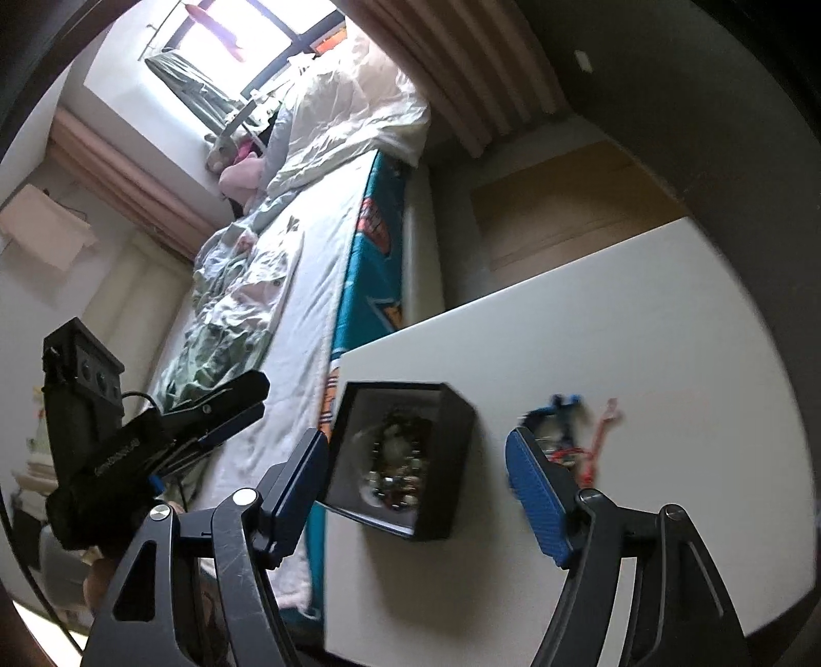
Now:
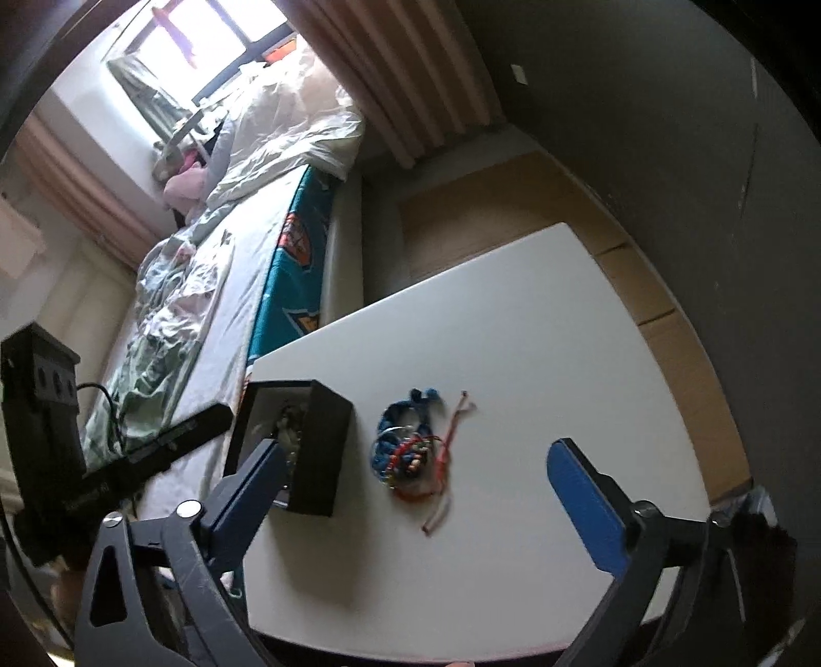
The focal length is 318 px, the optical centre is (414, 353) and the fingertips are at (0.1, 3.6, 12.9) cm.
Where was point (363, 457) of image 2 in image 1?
[490, 472]
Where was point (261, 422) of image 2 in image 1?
[364, 428]
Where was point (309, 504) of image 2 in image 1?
[431, 528]
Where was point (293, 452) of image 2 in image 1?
[406, 465]
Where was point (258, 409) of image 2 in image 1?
[359, 413]
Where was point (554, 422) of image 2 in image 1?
[703, 433]
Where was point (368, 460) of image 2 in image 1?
[497, 475]
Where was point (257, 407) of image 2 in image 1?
[358, 410]
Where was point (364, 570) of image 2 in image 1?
[485, 599]
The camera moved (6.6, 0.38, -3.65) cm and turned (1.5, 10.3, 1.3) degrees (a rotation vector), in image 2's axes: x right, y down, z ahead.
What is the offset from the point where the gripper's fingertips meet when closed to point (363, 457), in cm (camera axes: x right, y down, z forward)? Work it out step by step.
In image 1: (490, 472)
Lens distortion: too large to triangulate
Depth by eye ≈ 27.1 cm
Right of the camera ≈ -4.6 cm
Down from the camera ≈ 9.4 cm
From the fingertips = (right, down, depth) - fingertips = (-4.6, 9.4, 27.1) - (0.1, 3.6, 12.9) = (-4.7, 5.8, 14.2) cm
Is that point where the fingertips would close? no
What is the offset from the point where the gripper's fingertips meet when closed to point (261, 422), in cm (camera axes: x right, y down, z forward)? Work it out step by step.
In image 1: (364, 428)
Lens distortion: too large to triangulate
Depth by eye ≈ 29.7 cm
Right of the camera ≈ -15.9 cm
Down from the camera ≈ 7.2 cm
From the fingertips = (right, down, depth) - fingertips = (-15.9, 7.2, 29.7) - (0.1, 3.6, 12.9) = (-16.0, 3.6, 16.8) cm
Is that point where the fingertips would close? no
